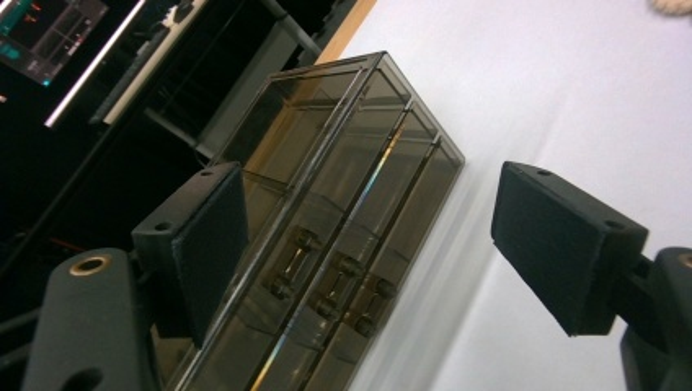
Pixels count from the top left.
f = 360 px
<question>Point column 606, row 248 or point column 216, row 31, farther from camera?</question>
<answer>Point column 216, row 31.</answer>
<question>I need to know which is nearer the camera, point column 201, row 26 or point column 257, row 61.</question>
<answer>Point column 201, row 26.</answer>
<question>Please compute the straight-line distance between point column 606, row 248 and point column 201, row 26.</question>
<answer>49.2 in.</answer>
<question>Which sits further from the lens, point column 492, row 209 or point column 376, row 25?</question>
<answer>Point column 376, row 25.</answer>
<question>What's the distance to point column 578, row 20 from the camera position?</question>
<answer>9.8 in.</answer>
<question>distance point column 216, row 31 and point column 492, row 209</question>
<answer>67.3 in.</answer>
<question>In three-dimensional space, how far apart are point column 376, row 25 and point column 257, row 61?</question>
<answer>54.3 in.</answer>
